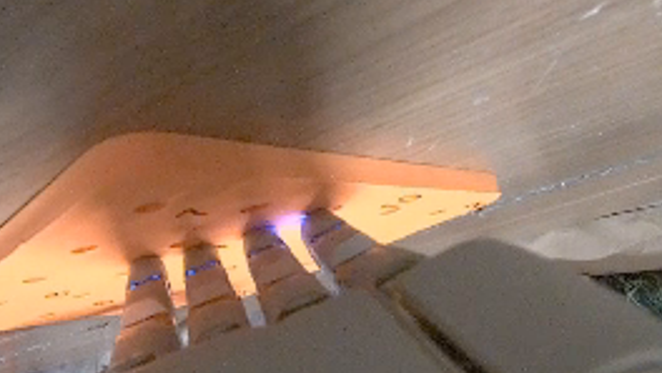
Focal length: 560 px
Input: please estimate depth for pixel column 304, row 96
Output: about 163 mm
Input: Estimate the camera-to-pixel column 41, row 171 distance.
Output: about 150 mm
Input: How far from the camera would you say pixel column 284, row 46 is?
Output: about 136 mm
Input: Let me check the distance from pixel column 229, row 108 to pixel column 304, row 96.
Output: about 22 mm
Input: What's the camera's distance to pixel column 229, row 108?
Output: about 155 mm
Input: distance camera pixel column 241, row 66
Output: about 138 mm
